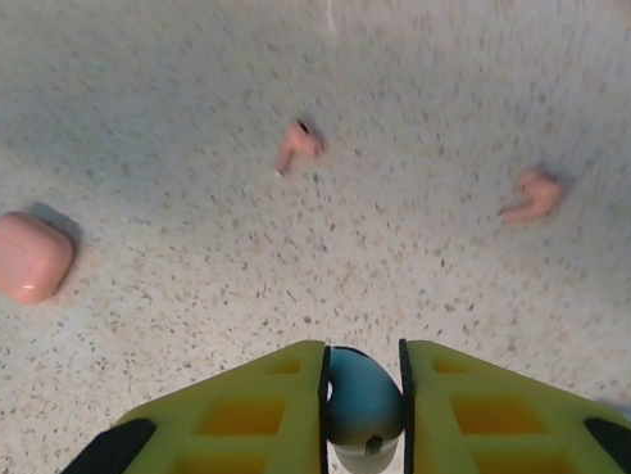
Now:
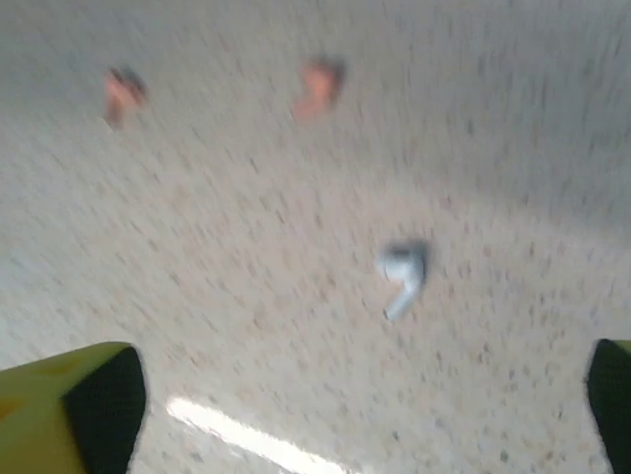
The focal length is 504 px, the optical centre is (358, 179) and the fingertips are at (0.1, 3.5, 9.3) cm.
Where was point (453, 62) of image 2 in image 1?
out of view
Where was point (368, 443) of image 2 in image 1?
out of view
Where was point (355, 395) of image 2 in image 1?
out of view
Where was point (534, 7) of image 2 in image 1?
out of view
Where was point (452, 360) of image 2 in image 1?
out of view
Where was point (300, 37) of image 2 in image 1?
[519, 139]
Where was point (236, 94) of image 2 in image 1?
[432, 178]
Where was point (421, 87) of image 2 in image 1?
out of view
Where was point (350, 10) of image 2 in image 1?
[582, 120]
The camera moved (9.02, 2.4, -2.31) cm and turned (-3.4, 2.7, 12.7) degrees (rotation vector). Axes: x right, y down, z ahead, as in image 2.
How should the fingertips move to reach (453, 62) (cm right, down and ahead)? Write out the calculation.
In image 1: out of view, so can't triangulate
Estimated depth ≈ 24.6 cm
Right of the camera = (x - centre x) * depth / focal length = (453 - 358) * 24.6 / 504 = 4.6 cm
Down from the camera = (y - centre y) * depth / focal length = (62 - 179) * 24.6 / 504 = -5.7 cm
Offset = (right, down, depth) - fingertips = (4.6, -5.7, 24.6) - (0.1, 3.5, 9.3) = (4.5, -9.2, 15.3) cm
Would the fingertips close on that exact spot? no
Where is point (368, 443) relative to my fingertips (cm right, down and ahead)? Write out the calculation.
In image 1: out of view, so can't triangulate
Estimated depth ≈ 22.5 cm
Right of the camera = (x - centre x) * depth / focal length = (368 - 358) * 22.5 / 504 = 0.4 cm
Down from the camera = (y - centre y) * depth / focal length = (443 - 179) * 22.5 / 504 = 11.8 cm
Offset = (right, down, depth) - fingertips = (0.4, 11.8, 22.5) - (0.1, 3.5, 9.3) = (0.3, 8.3, 13.2) cm
Would the fingertips close on that exact spot? no
